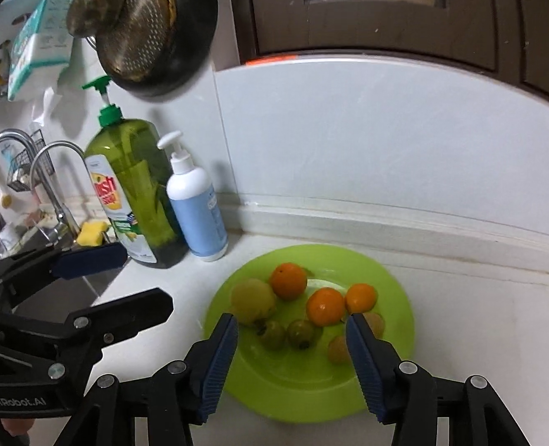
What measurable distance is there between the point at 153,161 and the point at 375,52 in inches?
12.56

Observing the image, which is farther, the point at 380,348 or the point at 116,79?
the point at 116,79

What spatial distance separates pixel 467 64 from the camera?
21.3cm

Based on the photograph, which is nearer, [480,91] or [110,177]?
[480,91]

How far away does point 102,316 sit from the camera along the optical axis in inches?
3.36

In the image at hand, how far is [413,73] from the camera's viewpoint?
208 mm

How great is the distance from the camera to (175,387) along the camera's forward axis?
0.064 meters

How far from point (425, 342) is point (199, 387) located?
0.798ft

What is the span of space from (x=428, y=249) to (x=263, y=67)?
320mm

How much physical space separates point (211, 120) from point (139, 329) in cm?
30.0

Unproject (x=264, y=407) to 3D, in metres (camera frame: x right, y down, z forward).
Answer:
(-0.011, 0.153, 0.174)

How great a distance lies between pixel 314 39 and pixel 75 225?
67.3cm

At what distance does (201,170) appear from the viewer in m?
0.312

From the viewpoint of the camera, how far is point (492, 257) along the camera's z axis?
0.266m

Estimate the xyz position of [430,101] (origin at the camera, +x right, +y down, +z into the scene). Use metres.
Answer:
(0.165, -0.139, 0.218)

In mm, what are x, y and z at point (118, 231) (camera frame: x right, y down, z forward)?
(-237, 7, 336)

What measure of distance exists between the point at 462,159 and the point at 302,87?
0.207 m

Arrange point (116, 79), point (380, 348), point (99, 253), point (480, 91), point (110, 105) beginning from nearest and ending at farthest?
point (380, 348) < point (99, 253) < point (480, 91) < point (110, 105) < point (116, 79)

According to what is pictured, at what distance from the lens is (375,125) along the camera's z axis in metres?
0.260

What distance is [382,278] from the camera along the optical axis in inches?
10.62

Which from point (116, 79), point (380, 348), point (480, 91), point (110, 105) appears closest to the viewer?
point (380, 348)

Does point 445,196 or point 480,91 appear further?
point 445,196

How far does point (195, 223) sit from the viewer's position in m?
0.321
